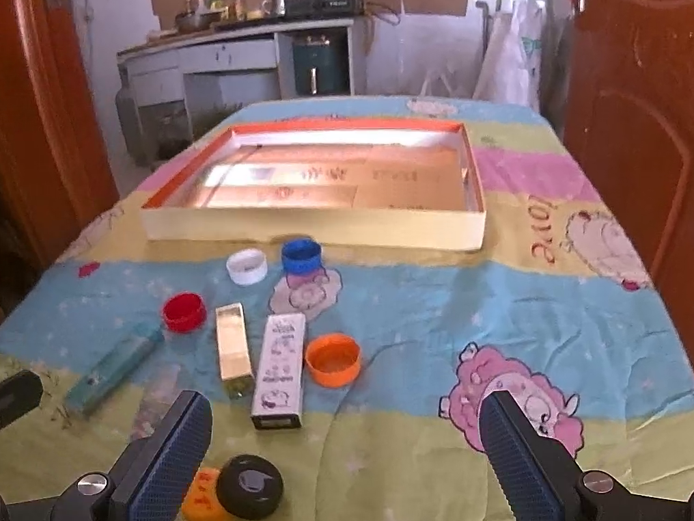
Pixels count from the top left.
the depth move for the orange cap at <331, 357> to reach the box at <335, 180>, relative to the camera, is farther
Sliding the box at <335, 180> over to the orange cap at <331, 357> would move it in the image in this vertical direction: down.
